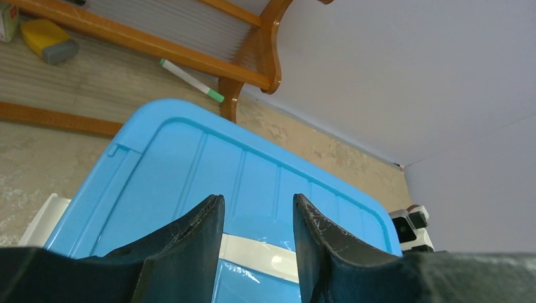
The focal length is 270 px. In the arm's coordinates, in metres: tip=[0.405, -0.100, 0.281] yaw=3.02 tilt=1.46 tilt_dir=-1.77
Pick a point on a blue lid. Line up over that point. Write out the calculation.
Blue lid: at (181, 156)
Where the gripper would land: (133, 272)
Offset right in the image ≈ -0.023 m (as if seen from straight overhead; perspective puts the point's pixel right of the landing spot)
Offset up in the image ≈ 0.062 m
Image right, in the arm's axes = (cos(yaw), sin(yaw)) = (cos(3.02), sin(3.02)) = (-0.993, 0.121)
Image up, in the arm's axes = (-sin(yaw), cos(yaw)) = (-0.121, -0.993)
Move = offset right * image right + offset up * image up = -0.023 * (-0.993, 0.121) + 0.062 * (-0.121, -0.993) = (0.015, -0.064) m
New position = tip + move = (0.405, -0.100) + (0.015, -0.064) = (0.420, -0.164) m
Length of the move = sqrt(0.015^2 + (-0.064)^2) = 0.066 m
Lined up already (within 0.02 m)? 0.066 >= 0.02, so no
